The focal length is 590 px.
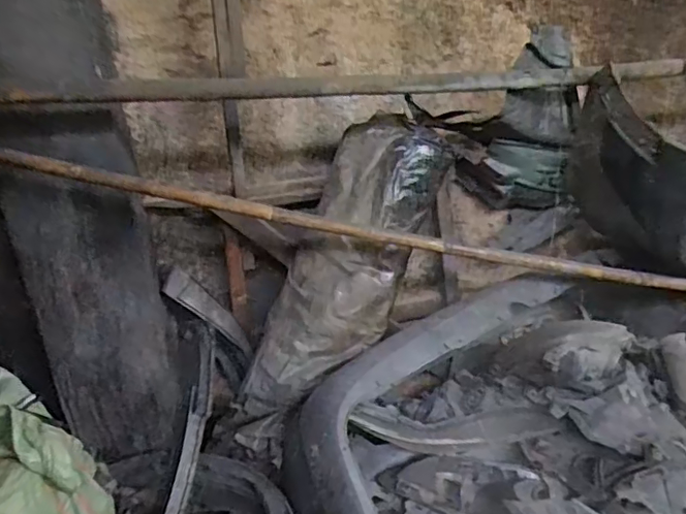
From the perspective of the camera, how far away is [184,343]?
1.920 m

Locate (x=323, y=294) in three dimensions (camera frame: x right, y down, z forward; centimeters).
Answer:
(-5.7, 11.5, 180.6)

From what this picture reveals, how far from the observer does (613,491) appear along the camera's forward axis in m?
1.633

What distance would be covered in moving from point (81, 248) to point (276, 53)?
2.745ft

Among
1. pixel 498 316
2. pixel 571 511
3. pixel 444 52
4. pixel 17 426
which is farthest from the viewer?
pixel 444 52

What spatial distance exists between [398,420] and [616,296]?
3.717 feet

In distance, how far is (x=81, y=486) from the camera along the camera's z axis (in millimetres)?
1242

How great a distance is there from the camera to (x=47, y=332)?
176.8 cm

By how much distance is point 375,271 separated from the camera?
180.6 centimetres

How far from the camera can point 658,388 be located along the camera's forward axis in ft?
5.405

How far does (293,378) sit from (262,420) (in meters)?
0.154

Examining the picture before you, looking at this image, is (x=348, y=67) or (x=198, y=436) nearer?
(x=198, y=436)

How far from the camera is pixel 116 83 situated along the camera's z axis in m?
1.521

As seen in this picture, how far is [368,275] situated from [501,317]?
1.427ft

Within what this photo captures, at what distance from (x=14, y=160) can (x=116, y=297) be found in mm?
532

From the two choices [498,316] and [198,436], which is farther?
[498,316]

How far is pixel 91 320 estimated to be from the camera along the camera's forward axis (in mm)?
1860

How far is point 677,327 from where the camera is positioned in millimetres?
2234

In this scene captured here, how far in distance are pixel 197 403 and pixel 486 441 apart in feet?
2.965

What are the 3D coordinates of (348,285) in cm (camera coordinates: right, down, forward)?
(1.9, 8.6, 178.4)

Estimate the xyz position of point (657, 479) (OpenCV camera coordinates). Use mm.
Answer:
(862, 610, 1557)

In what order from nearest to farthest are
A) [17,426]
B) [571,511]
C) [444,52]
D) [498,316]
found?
[17,426] → [571,511] → [498,316] → [444,52]
